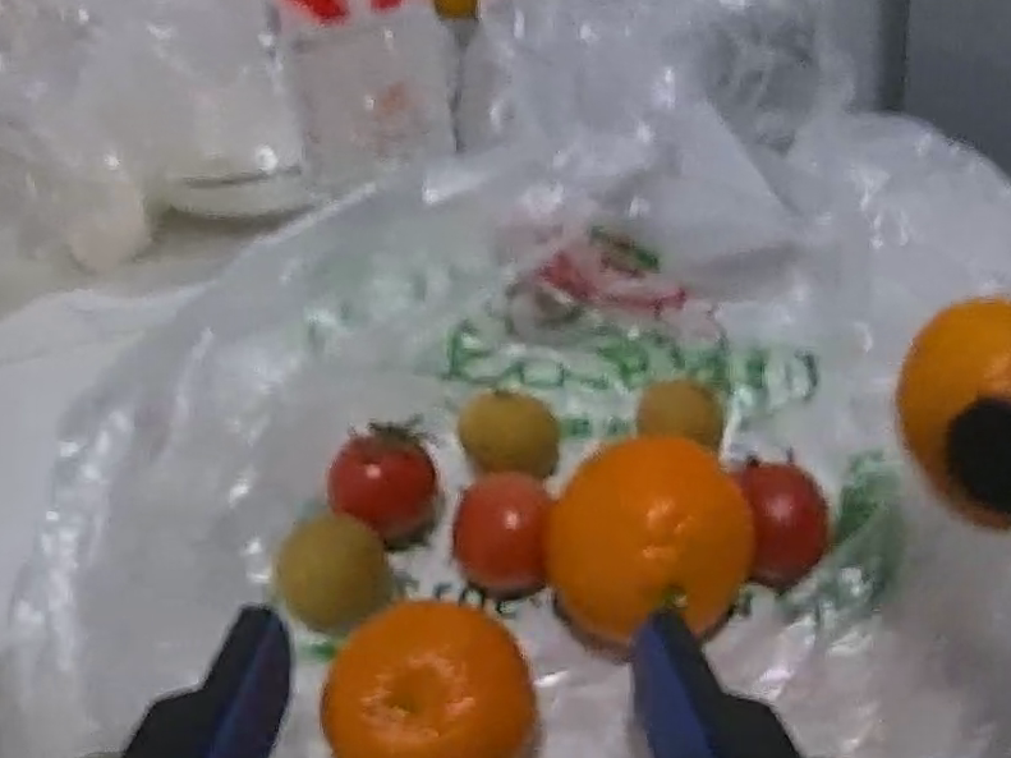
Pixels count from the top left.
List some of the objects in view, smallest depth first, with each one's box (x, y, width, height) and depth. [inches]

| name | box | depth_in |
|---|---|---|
| red tomato | [735, 460, 96, 129] | 6.5 |
| red tomato | [451, 473, 101, 125] | 6.8 |
| red tomato | [327, 424, 111, 123] | 7.5 |

